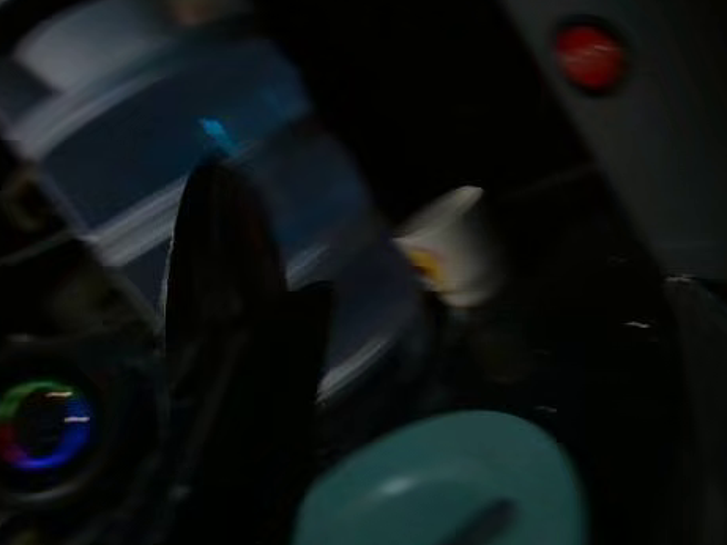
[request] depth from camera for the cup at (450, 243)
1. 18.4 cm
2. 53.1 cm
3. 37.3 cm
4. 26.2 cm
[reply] 2
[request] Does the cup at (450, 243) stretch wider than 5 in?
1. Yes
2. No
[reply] 2
